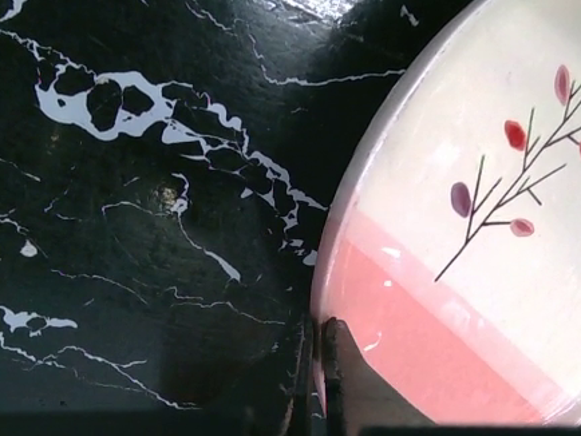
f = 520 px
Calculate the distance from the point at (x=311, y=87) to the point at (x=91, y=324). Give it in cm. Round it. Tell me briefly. The distance from the point at (x=311, y=87) to the point at (x=91, y=324) is 13 cm.
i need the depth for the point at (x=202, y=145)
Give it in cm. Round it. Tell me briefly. The point at (x=202, y=145) is at a depth of 20 cm.
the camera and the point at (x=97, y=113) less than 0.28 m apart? Yes.
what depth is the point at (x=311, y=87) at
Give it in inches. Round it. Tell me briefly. The distance from the camera to the point at (x=311, y=87) is 8 in.
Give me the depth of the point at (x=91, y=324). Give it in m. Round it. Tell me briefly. Seen from the camera, the point at (x=91, y=324) lies at a depth of 0.21 m.
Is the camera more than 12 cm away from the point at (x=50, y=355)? Yes.
